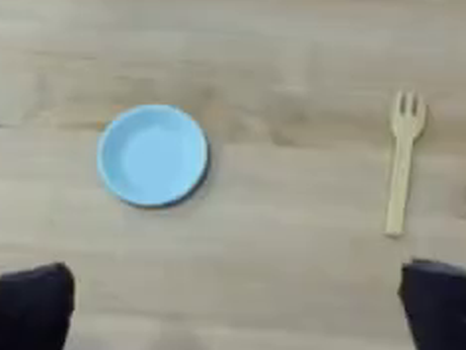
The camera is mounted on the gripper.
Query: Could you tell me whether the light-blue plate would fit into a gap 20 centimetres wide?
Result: yes
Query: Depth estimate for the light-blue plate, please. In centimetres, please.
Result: 52 centimetres
